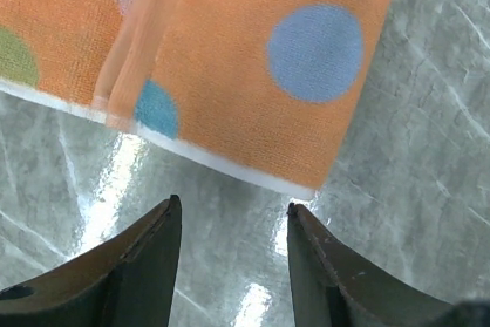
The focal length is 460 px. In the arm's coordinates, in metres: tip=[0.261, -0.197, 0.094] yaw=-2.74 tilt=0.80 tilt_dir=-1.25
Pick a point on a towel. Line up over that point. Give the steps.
Towel: pixel (210, 29)
Where the gripper would land: (228, 180)
Offset right in the picture ≈ -0.009 m
Offset up in the picture ≈ 0.070 m
Picture right, in the arm's axes = (cos(yaw), sin(yaw)) = (cos(-2.74), sin(-2.74)) = (-0.920, -0.391)
Picture up, in the arm's axes = (-sin(yaw), cos(yaw)) = (0.391, -0.920)
Move = offset right × picture right + offset up × picture up = -0.009 × (-0.920, -0.391) + 0.070 × (0.391, -0.920) = (0.036, -0.061) m
Goal = tip + move = (0.261, -0.197) + (0.036, -0.061) = (0.297, -0.258) m
Length of the move = √(0.036² + (-0.061)²) = 0.071 m
Lined up already (within 0.02 m)? 0.071 ≥ 0.02, so no
